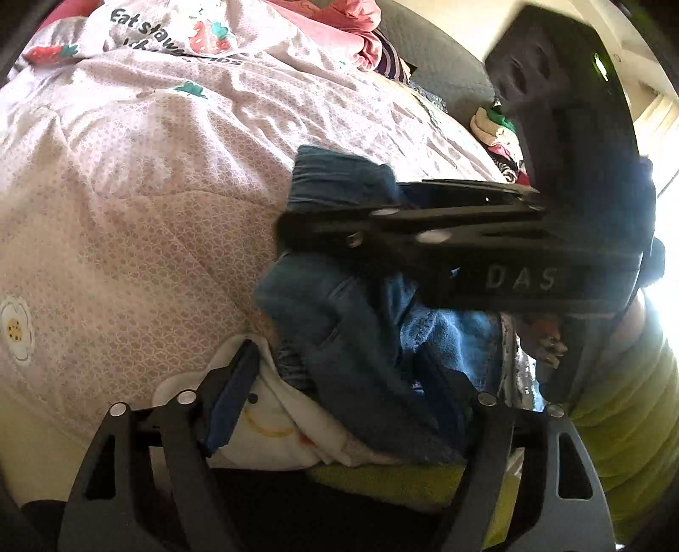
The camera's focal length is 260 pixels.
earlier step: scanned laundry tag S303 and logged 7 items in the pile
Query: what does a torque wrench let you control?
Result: how tightly a bolt is turned
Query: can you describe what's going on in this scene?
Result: a black gripper is being held over a bed with a pale pink patterned cover, and there's a bunched-up blue denim item between its jaws. an arm in a green fuzzy sleeve is visible on the right, and more fabric is piled up in the background.
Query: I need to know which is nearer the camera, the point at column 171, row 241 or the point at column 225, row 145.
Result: the point at column 171, row 241
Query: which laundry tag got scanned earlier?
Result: the laundry tag scanned was S303.
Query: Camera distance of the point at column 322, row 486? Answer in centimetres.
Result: 10.1 centimeters
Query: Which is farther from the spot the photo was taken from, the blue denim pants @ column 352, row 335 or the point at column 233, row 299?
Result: the point at column 233, row 299
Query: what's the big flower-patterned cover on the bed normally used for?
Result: it's normally used to keep someone warm while they sleep.
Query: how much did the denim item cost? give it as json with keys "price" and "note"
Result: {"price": null, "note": "can't tell the price from a photo"}
